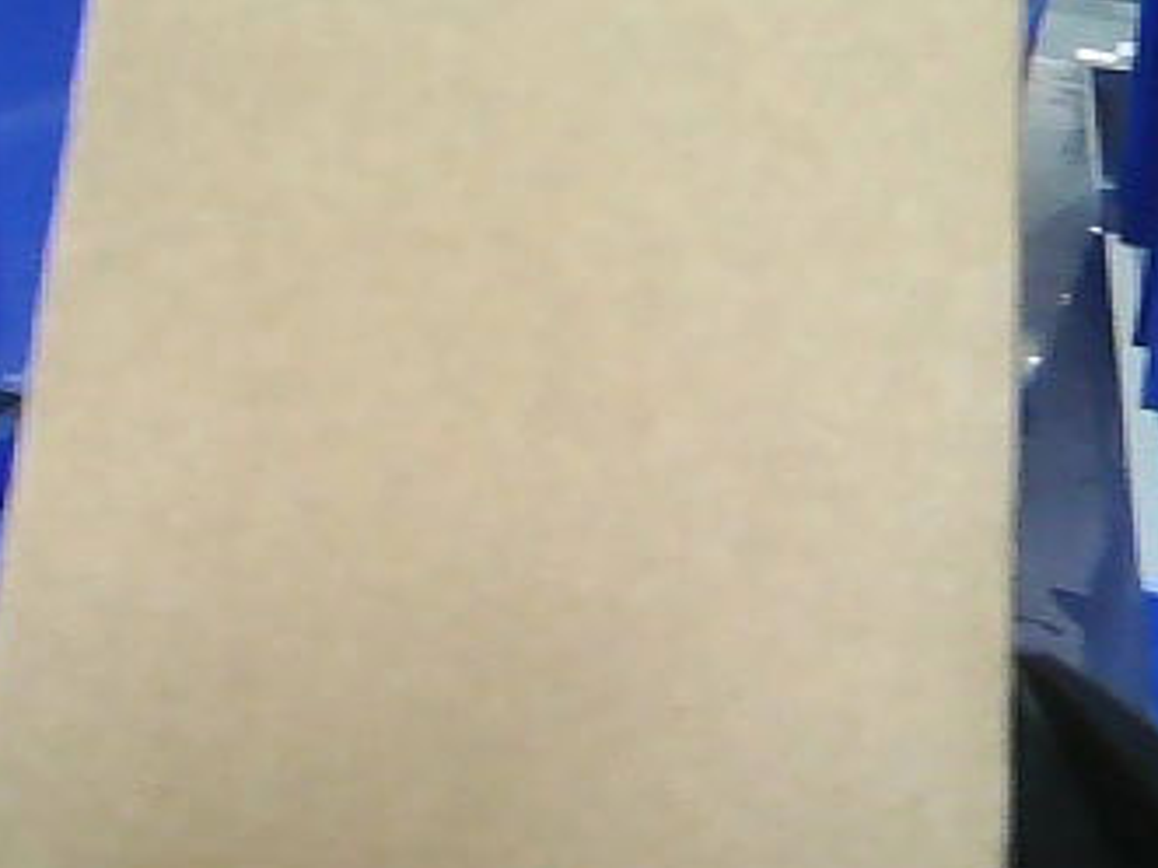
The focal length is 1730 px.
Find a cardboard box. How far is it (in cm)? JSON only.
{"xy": [502, 365], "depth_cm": 8.8}
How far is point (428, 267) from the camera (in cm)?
8.9
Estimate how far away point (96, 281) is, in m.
0.091
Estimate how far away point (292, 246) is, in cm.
8.9
